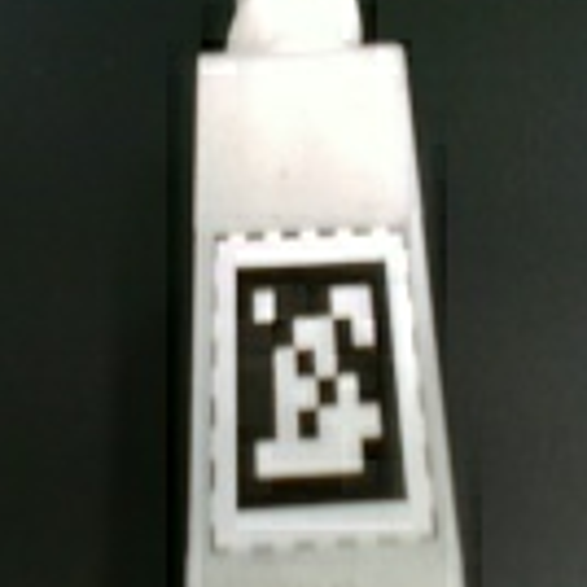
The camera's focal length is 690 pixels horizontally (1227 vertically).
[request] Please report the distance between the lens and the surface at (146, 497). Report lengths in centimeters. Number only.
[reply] 11.2
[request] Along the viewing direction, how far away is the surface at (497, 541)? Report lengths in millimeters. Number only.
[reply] 111
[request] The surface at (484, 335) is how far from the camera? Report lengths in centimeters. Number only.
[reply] 12.4
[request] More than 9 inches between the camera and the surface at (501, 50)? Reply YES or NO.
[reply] NO.
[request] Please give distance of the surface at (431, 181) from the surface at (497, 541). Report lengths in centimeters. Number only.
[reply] 4.3
